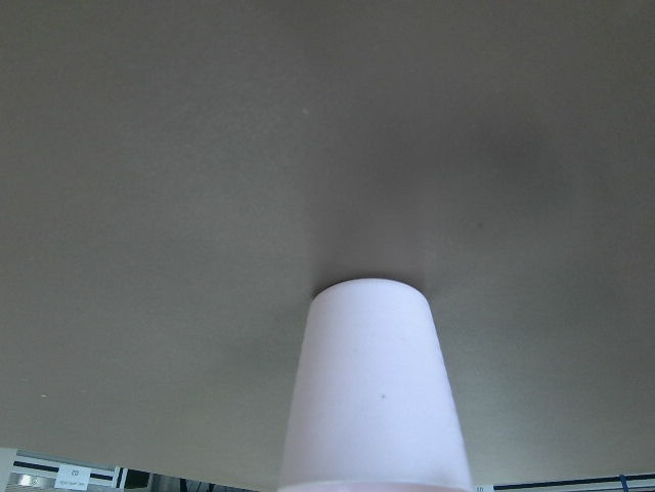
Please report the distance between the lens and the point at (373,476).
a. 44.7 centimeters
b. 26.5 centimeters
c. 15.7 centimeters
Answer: c.
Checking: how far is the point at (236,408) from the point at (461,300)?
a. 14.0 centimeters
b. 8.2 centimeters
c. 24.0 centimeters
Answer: c.
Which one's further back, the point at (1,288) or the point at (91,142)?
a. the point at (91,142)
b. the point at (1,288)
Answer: b.
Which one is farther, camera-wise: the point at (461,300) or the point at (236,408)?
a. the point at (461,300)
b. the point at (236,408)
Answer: b.
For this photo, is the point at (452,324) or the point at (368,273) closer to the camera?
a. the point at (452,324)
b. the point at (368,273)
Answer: b.
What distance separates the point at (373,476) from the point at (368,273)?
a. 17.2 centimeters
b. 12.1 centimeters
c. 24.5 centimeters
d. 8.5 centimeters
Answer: d.
